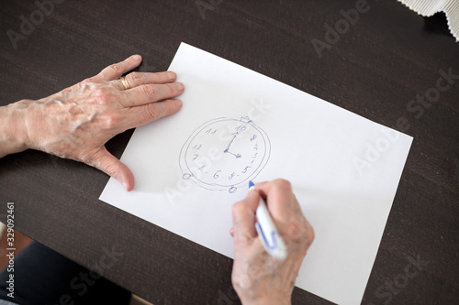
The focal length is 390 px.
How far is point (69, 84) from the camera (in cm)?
55.3
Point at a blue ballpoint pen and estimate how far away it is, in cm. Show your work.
Position in the image: (268, 230)
Edges: (249, 181), (280, 259)
Span in pixels = sqrt((280 - 249)^2 + (259 - 181)^2) = 84 px
Actual span ≈ 9.2 cm
Distance = focal length * actual span / span in pixels = 390 * 9.2 / 84 = 42.7 cm
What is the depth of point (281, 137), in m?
0.537
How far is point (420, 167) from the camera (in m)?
0.537
